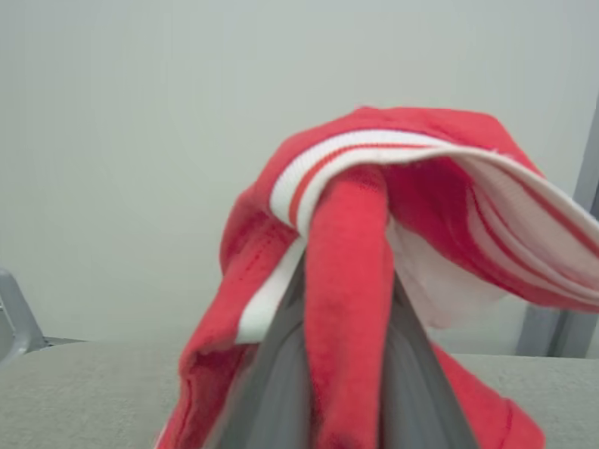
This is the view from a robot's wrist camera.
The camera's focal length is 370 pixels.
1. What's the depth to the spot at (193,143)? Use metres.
0.544 metres
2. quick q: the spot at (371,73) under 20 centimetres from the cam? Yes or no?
no
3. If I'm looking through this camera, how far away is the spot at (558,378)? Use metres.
0.264 metres
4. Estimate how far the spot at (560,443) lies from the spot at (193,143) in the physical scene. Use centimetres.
52.5 centimetres
